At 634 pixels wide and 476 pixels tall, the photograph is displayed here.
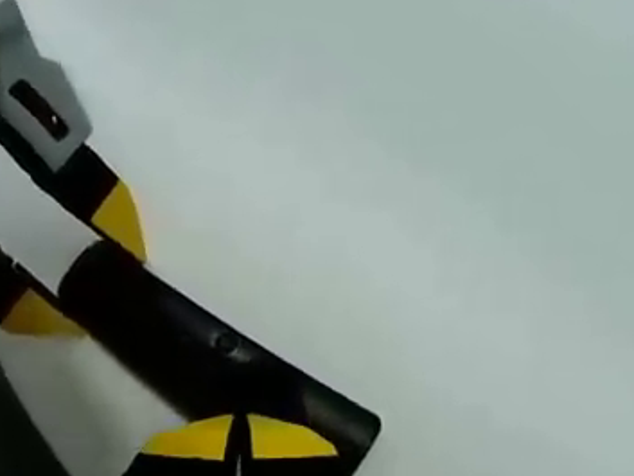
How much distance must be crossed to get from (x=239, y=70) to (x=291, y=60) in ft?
0.119

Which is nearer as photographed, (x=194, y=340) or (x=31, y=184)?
(x=194, y=340)

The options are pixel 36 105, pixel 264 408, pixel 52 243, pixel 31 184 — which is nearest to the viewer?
pixel 36 105

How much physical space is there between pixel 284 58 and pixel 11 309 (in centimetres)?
22.1

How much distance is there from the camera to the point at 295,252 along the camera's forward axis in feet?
0.564

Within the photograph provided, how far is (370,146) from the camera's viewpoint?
0.656 feet

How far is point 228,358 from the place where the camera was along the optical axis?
0.139 meters

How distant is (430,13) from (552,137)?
145 millimetres

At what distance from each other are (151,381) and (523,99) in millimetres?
275

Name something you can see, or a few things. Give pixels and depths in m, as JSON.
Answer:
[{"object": "remote", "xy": [196, 352], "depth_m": 0.140}]

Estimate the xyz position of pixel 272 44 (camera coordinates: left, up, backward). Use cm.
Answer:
(2.7, 13.9, -24.6)

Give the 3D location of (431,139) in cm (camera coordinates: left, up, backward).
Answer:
(-6.7, 5.4, -20.2)

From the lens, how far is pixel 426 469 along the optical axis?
129 millimetres

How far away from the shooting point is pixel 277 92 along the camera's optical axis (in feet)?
0.724

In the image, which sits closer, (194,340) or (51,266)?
(194,340)

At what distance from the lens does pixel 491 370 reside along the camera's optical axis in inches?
5.76

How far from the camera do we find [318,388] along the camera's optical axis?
0.446 feet

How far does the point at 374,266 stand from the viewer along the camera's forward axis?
0.169 meters
